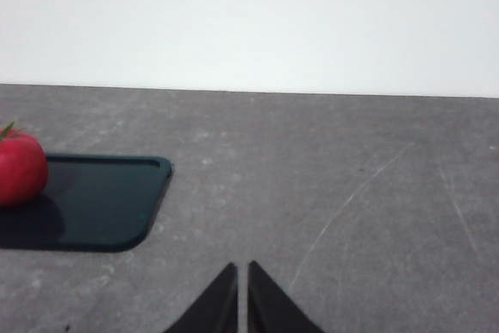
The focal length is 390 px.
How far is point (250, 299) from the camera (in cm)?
10.5
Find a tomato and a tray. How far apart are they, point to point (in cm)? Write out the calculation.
Tomato: pixel (1, 168), depth ≈ 34.0 cm
Tray: pixel (96, 204), depth ≈ 38.7 cm
Gap in the image plane ≈ 7.3 cm
Depth gap = 38.7 − 34.0 = 4.7 cm
Straight-line distance = √(gap in the image plane² + depth gap²) = √(7.3² + 4.7²) = 8.7 cm
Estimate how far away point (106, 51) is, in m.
0.677
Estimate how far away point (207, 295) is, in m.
0.098
